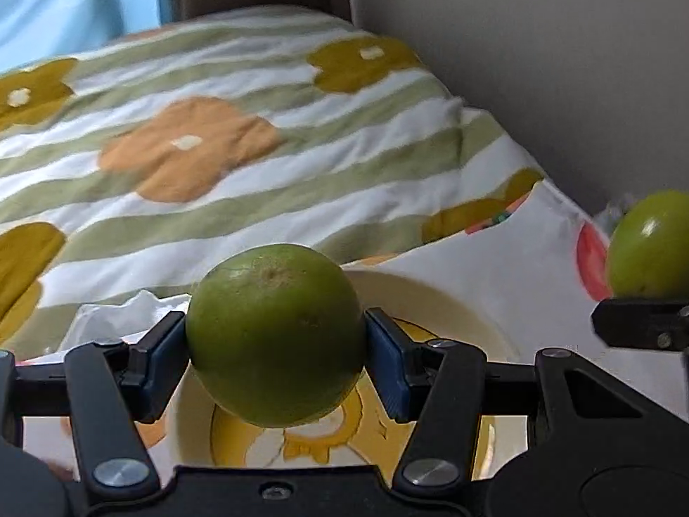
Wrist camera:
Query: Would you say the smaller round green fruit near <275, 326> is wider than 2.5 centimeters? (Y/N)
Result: Y
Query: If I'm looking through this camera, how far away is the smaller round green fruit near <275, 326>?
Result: 12.2 centimeters
